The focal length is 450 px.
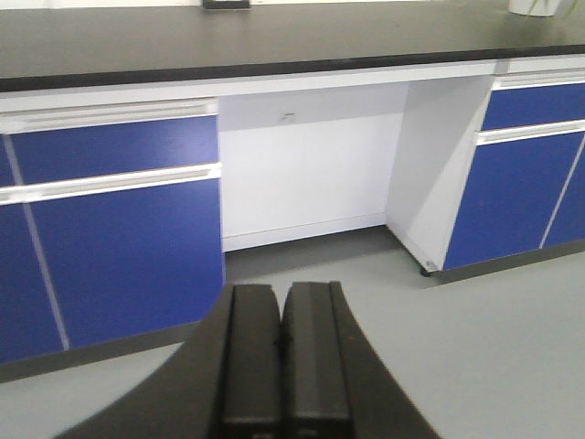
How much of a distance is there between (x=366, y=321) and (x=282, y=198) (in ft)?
1.57

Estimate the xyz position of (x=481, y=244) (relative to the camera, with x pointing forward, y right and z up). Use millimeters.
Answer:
(1395, 614, -138)

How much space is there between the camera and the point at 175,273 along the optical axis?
42.89 inches

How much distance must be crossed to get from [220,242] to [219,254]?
35 mm

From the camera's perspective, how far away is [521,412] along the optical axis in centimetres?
107.0

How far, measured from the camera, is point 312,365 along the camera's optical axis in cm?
8.5

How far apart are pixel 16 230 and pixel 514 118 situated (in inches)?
47.22

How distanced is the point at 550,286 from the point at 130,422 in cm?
169.5

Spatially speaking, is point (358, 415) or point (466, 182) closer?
point (358, 415)

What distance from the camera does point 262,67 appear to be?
87.4 cm

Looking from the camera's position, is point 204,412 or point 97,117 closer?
point 204,412

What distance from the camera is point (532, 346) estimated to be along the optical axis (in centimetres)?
125.7

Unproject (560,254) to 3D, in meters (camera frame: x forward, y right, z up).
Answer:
(1.633, 1.004, -0.198)

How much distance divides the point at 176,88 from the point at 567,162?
3.756 feet

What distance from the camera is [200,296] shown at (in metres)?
1.15

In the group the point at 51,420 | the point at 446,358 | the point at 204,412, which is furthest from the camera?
the point at 446,358

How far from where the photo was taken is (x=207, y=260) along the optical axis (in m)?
1.10

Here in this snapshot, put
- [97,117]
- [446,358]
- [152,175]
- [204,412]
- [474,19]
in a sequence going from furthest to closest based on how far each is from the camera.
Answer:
[474,19], [446,358], [152,175], [97,117], [204,412]

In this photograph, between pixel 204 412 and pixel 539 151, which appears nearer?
pixel 204 412

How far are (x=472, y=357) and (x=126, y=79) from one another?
1.09 meters

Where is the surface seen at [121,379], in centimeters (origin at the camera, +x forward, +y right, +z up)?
(114.3, -40.6, -45.3)

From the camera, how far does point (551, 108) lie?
1.20 m

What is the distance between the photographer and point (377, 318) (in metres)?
1.33
